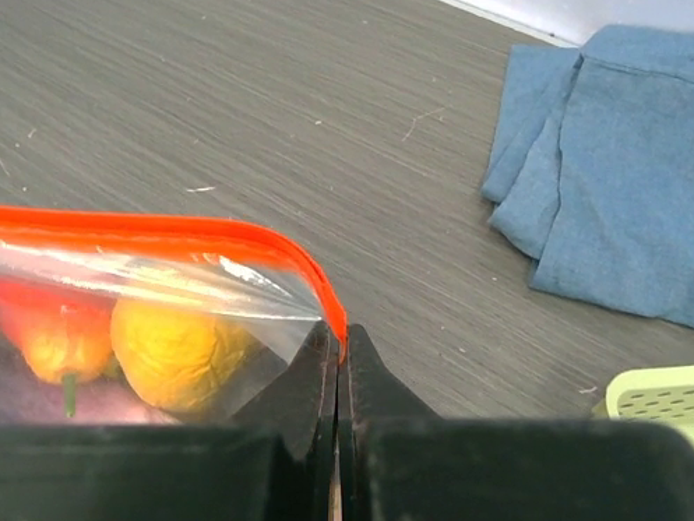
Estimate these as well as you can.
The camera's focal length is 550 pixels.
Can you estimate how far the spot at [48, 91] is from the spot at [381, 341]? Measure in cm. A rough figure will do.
42 centimetres
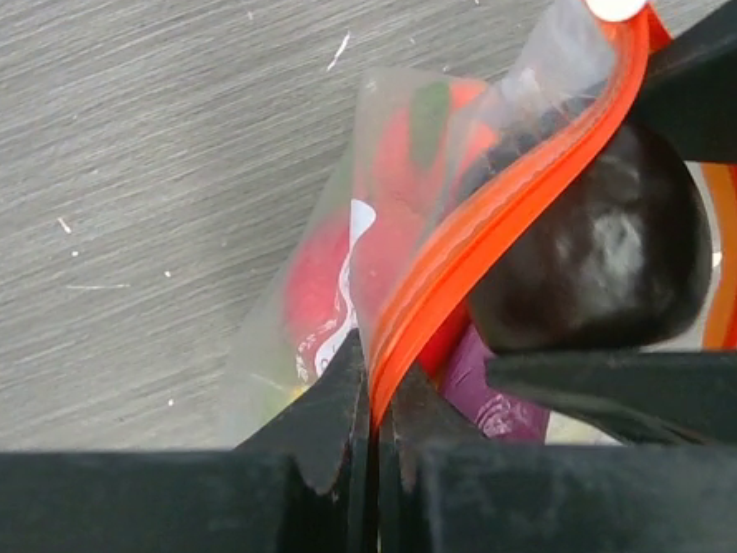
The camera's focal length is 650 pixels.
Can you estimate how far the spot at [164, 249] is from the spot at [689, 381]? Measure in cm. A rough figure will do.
31 centimetres
